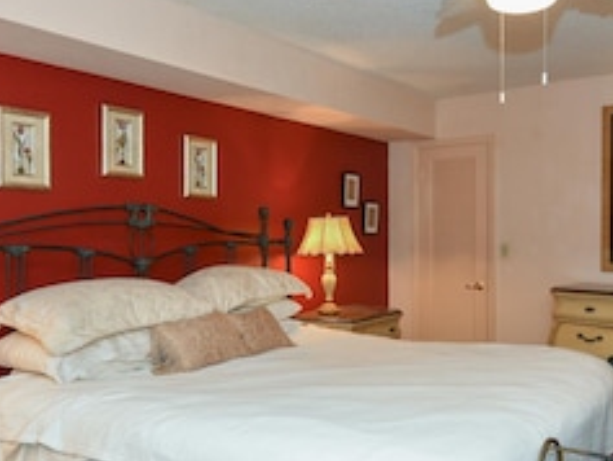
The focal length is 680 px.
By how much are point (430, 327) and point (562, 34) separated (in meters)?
2.81

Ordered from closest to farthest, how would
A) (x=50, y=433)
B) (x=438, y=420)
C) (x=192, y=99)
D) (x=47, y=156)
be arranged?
(x=438, y=420) → (x=50, y=433) → (x=47, y=156) → (x=192, y=99)

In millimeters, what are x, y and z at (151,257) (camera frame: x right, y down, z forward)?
(-881, 168, 3919)

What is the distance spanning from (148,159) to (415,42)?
1.72 m

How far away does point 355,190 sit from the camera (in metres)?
5.65

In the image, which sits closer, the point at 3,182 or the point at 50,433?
the point at 50,433

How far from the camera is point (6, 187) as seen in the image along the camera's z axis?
329 cm

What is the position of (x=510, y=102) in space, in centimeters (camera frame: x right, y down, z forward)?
(164, -100, 540)

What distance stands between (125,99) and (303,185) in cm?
166

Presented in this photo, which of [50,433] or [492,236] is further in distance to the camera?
[492,236]

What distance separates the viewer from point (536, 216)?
527cm

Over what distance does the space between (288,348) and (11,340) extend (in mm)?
1297

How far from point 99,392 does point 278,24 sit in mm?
2261

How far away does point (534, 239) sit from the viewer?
17.3 feet

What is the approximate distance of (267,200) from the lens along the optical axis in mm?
4761

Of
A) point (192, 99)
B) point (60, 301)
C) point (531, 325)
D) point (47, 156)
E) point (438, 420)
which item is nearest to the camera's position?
point (438, 420)

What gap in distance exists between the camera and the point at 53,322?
275cm

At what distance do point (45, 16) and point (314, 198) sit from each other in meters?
2.62

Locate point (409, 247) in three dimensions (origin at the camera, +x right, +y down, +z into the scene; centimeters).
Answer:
(93, 17, 601)

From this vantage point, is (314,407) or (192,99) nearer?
(314,407)

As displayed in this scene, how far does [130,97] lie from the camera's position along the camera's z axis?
385 cm

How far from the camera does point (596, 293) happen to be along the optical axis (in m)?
4.50

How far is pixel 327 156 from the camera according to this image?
5.35 m
